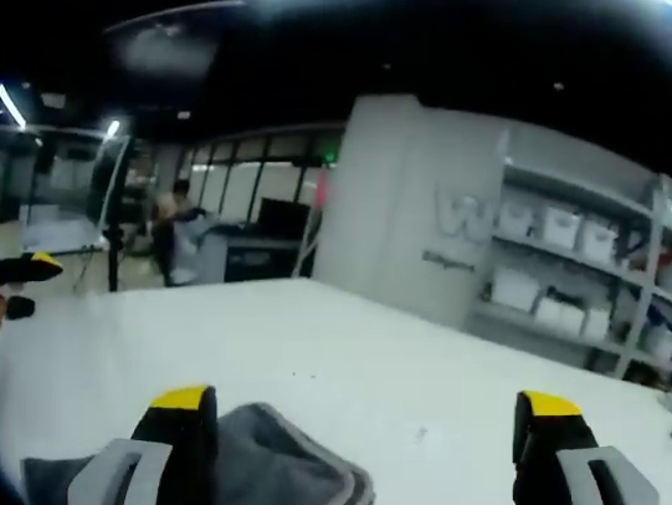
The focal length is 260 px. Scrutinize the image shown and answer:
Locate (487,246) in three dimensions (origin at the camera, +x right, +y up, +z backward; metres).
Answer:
(1.083, 0.057, -1.673)

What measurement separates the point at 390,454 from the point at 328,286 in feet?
2.78

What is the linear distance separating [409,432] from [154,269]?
3244 mm

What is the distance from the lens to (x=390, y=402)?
0.37m

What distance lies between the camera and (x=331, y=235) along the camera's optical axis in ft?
9.44

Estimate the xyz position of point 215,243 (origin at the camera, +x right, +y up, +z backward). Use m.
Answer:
(-1.066, 0.097, -2.158)

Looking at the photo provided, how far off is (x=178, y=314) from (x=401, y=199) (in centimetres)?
247.3

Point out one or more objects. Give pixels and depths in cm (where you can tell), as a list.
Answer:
- towel [287, 479]: 17.0 cm
- person [164, 233]: 253.9 cm
- table [343, 336]: 61.1 cm
- shelves [591, 274]

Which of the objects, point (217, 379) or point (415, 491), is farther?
point (217, 379)

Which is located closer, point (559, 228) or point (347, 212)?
point (559, 228)

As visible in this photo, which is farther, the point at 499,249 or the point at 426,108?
the point at 426,108

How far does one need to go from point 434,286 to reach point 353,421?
7.661 feet

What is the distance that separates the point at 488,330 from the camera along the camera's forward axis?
2108 millimetres

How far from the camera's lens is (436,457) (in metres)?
0.24

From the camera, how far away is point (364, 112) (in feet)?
8.99

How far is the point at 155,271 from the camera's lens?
2592 mm

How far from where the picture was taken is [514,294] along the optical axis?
5.738 feet

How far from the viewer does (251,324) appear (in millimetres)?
566
